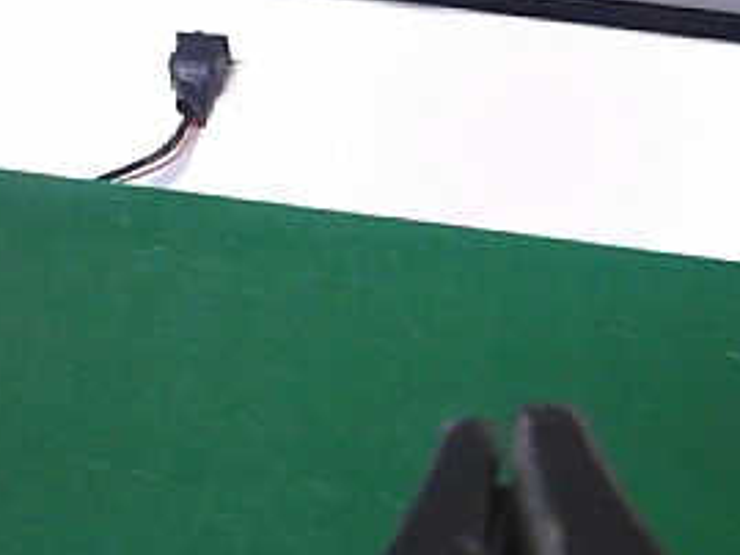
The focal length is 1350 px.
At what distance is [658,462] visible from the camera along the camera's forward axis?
338mm

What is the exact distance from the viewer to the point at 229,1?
1.856 feet

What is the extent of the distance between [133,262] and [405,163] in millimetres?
144

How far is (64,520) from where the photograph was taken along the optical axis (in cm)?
34.0

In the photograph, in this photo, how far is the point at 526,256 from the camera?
0.379 m

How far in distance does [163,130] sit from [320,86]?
2.45 inches

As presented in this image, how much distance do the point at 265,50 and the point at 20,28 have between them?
0.332ft

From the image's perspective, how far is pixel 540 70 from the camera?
53.0 cm

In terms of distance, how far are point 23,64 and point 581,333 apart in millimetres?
285

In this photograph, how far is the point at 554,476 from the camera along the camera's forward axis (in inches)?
3.98

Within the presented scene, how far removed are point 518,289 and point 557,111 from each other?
161 mm

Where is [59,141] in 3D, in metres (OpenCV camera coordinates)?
(-0.116, -0.052, 0.520)

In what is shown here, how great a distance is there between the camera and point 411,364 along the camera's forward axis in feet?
1.184

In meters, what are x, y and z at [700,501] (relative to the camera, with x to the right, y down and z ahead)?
(0.081, 0.055, 0.331)

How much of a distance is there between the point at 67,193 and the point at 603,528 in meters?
0.330

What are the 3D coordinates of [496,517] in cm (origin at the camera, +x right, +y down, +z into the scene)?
(0.9, 1.7, 9.6)

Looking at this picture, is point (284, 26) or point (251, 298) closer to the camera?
point (251, 298)

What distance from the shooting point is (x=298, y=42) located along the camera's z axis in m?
0.548

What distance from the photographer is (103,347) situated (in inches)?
14.60
